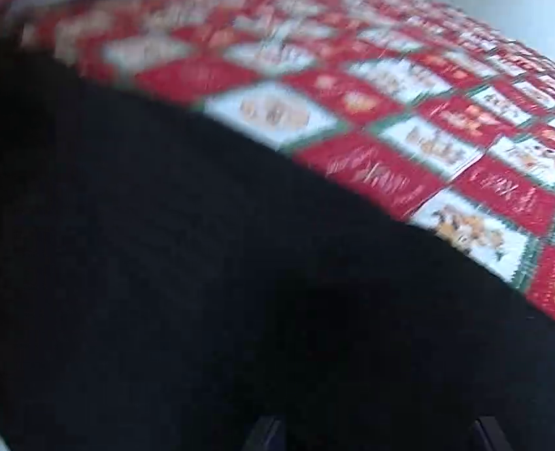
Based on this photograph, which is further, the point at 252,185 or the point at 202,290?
the point at 252,185

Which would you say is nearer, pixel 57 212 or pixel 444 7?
pixel 57 212

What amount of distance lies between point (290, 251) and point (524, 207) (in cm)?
20.9

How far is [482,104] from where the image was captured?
0.461m

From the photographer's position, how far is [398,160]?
0.298m

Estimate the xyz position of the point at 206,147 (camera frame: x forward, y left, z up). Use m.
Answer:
(0.263, 0.048, 0.053)

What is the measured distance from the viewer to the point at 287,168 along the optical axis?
25.9 cm

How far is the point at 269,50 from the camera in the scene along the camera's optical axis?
0.437 meters

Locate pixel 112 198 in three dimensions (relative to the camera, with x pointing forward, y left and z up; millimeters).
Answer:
(215, 94, 19)

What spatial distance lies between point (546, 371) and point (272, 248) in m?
0.151

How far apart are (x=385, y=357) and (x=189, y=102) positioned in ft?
0.818

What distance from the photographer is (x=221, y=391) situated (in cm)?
14.5

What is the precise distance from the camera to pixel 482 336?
170 millimetres

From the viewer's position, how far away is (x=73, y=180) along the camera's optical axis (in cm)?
22.6

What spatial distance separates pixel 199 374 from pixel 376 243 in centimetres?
11.8

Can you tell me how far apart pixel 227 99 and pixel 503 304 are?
25.8cm

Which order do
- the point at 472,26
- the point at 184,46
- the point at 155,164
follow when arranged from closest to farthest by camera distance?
the point at 155,164, the point at 184,46, the point at 472,26

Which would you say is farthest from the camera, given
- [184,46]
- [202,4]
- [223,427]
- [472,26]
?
[472,26]

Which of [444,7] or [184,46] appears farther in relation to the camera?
[444,7]

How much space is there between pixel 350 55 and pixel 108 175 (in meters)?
0.359

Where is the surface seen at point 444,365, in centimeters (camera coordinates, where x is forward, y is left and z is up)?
(15.6, -7.2, -6.0)

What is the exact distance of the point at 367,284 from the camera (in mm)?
189

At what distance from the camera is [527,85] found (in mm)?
614
